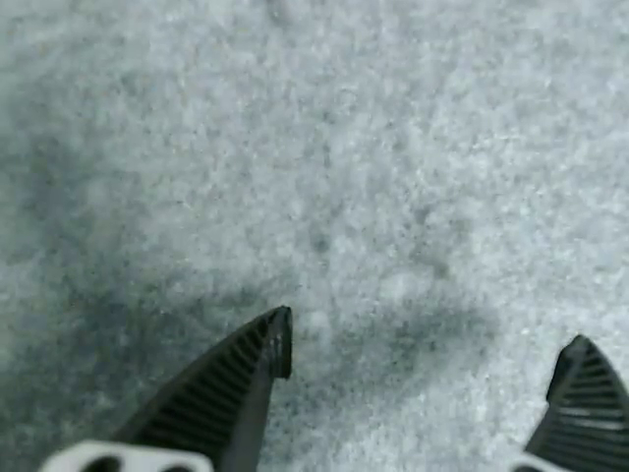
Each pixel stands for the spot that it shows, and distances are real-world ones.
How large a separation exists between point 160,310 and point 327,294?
5.2 centimetres

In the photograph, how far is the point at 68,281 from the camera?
140mm

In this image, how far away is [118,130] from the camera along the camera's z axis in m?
0.149

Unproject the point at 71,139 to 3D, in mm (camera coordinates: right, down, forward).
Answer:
(-85, -32, 148)

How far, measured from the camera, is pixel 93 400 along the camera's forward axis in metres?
0.133

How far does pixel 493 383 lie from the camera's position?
0.444ft

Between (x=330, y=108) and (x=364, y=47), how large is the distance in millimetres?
25

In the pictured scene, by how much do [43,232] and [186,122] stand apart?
0.058m

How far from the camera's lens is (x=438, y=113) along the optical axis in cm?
14.9

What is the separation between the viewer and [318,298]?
0.140 meters

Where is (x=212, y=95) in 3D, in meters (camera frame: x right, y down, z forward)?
(-0.038, -0.048, 0.151)

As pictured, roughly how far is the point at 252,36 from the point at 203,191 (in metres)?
0.057

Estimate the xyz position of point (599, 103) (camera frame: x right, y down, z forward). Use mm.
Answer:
(92, -45, 149)

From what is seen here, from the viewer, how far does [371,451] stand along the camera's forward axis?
5.22 inches

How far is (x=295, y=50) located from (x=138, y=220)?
0.257ft

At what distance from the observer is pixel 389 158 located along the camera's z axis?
0.482ft

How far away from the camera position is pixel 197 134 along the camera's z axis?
0.149 metres

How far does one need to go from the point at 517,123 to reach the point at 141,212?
12.8 centimetres
